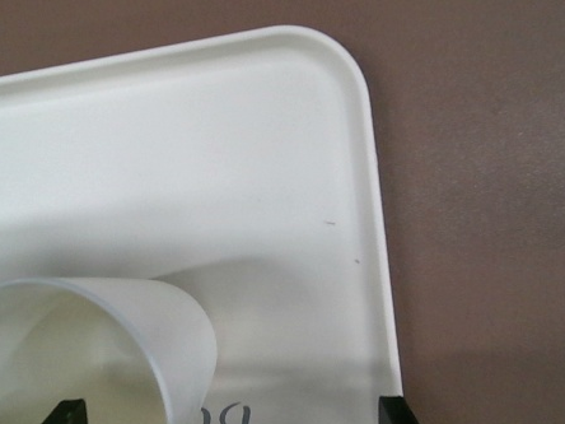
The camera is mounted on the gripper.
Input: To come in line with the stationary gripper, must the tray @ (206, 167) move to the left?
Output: No
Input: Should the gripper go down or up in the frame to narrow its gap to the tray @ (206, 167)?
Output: Up
